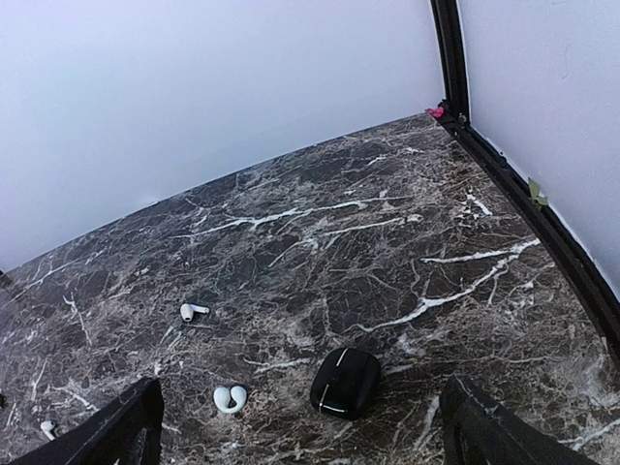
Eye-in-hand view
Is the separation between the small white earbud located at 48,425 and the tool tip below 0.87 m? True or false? True.
